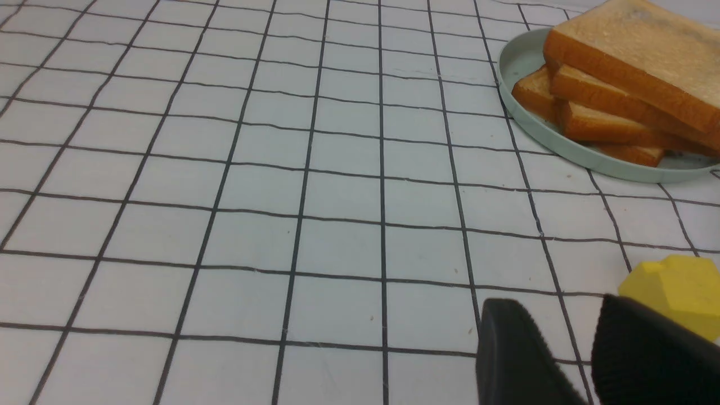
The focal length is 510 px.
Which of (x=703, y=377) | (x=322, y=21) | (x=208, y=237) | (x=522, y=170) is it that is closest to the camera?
(x=703, y=377)

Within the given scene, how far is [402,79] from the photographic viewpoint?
40.0cm

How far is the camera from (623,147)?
0.35m

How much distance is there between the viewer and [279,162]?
0.32 meters

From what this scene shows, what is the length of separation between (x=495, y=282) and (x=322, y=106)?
0.573 feet

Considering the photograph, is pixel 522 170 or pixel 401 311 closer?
pixel 401 311

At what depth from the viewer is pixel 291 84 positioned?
37.5 cm

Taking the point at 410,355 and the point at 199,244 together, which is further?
the point at 199,244

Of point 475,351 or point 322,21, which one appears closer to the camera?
point 475,351

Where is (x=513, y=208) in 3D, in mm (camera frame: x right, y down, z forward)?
(94, 0, 317)

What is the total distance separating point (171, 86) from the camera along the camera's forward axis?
35.4 cm

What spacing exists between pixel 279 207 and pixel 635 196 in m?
0.23

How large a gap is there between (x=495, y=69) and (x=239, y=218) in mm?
263

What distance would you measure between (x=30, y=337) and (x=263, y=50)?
263 millimetres

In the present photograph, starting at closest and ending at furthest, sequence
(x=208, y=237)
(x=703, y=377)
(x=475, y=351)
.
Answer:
(x=703, y=377)
(x=475, y=351)
(x=208, y=237)

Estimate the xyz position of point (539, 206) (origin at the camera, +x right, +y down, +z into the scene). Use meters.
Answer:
(0.112, -0.002, 0.321)

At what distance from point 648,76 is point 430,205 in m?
0.16

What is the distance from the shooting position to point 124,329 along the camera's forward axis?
23.0 centimetres

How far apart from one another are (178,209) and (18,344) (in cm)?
9.7

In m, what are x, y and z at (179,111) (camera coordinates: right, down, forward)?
(-0.121, -0.064, 0.337)

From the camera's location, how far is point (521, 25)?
1.607 ft

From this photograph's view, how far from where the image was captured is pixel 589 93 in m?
0.33

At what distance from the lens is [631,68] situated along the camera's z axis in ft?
1.05
